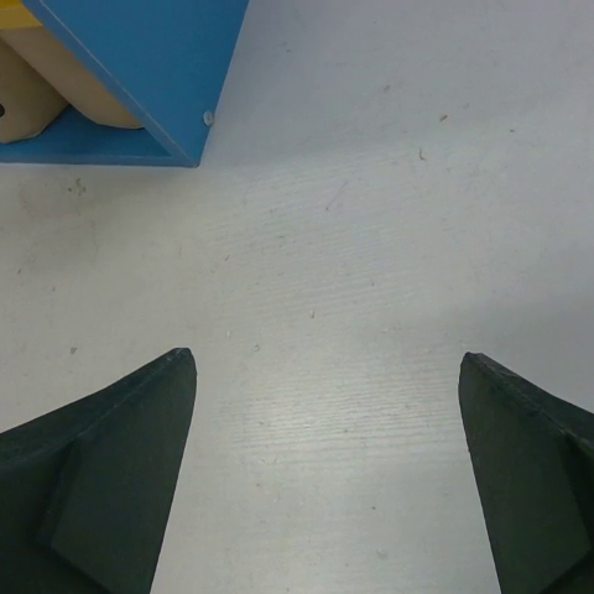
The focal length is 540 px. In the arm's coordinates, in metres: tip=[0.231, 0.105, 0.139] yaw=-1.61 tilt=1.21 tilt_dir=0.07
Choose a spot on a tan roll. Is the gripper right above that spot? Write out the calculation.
Tan roll: pixel (36, 43)
Where the gripper would land: (404, 415)
Offset right in the image ~ -0.198 m
Offset up in the image ~ 0.213 m
Image right, in the arm's axes = (cos(yaw), sin(yaw)) = (cos(-1.61), sin(-1.61)) = (-0.039, -0.999)
Image up, in the arm's axes = (-sin(yaw), cos(yaw)) = (0.999, -0.039)
Move = offset right * image right + offset up * image up = -0.198 * (-0.039, -0.999) + 0.213 * (0.999, -0.039) = (0.221, 0.189) m
Target = tip + move = (0.231, 0.105) + (0.221, 0.189) = (0.452, 0.294) m
Distance to move = sqrt(0.221**2 + 0.189**2) = 0.291 m
Lined up (within 0.02 m)? 0.291 >= 0.02, so no
